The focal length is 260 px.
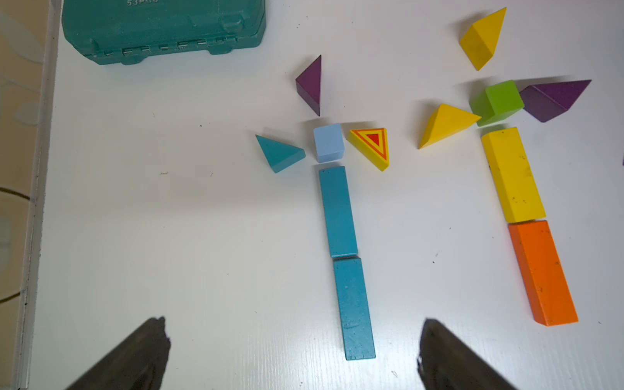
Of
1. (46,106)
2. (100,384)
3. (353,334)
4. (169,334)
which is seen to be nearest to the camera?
(100,384)

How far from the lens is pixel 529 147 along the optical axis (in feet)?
0.973

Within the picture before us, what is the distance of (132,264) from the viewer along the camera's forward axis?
0.296 m

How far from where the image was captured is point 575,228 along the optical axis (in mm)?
285

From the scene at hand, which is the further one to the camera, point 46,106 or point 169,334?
point 46,106

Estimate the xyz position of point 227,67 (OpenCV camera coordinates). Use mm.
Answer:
(-111, -155, 324)

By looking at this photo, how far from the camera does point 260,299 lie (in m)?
0.285

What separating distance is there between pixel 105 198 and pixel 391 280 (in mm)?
354

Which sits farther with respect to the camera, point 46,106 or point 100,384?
point 46,106

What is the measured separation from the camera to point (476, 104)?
0.295 meters

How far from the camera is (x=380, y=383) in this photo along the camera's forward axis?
0.889 ft

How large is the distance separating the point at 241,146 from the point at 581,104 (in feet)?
1.246

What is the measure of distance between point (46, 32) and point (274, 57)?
1.176 feet

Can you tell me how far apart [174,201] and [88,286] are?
0.139 m

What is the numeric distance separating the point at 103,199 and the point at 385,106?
14.32 inches

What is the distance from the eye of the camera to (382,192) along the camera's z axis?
0.295 metres

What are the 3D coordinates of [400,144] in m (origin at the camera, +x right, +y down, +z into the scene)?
(0.100, -0.054, 0.302)

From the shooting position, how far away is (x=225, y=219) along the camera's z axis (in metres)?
0.298

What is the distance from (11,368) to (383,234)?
1.520ft

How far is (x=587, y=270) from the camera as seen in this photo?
279 mm

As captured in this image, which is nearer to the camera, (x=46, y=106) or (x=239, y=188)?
(x=239, y=188)

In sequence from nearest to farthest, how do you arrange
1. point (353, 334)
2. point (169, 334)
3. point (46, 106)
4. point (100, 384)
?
point (100, 384)
point (353, 334)
point (169, 334)
point (46, 106)

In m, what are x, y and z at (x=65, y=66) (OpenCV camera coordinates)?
(-0.353, -0.172, 0.338)
